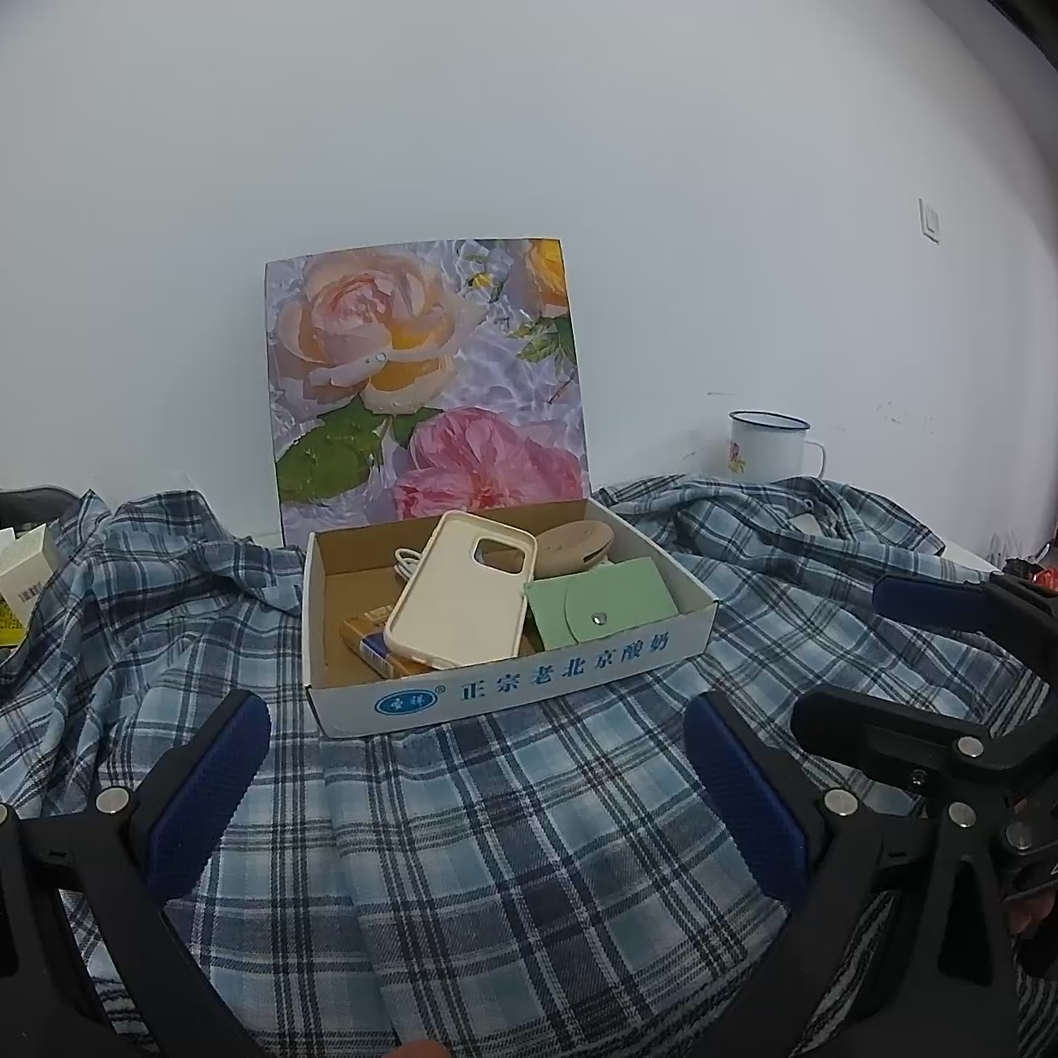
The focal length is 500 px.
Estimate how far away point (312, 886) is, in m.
0.165
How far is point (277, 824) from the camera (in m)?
0.195
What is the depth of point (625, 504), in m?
0.449
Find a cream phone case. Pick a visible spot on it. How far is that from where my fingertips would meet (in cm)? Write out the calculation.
Where the fingertips would meet: pixel (476, 679), depth ≈ 13.1 cm
Cream phone case: pixel (461, 594), depth ≈ 30.4 cm
Forward = object depth − fingertip depth = 30.4 − 13.1 = 17.3 cm
Right of the fingertips ≈ -0.9 cm
Down from the fingertips ≈ -0.7 cm
Total distance = √(forward² + right² + down²) = √(17.3² + (-0.9)² + (-0.7)²) = 17.3 cm
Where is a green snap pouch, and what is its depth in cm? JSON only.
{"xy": [600, 602], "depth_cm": 30.4}
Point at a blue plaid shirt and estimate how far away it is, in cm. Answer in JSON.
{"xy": [478, 854], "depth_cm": 18.1}
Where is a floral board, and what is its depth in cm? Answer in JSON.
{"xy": [425, 391], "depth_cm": 44.2}
